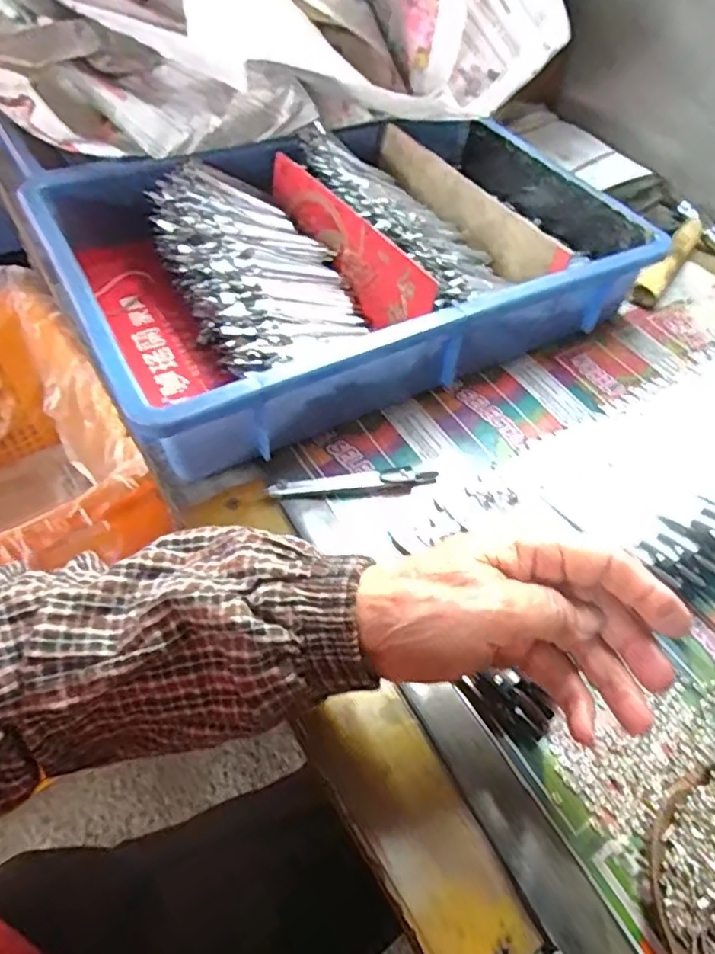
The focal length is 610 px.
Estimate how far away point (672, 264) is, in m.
0.581
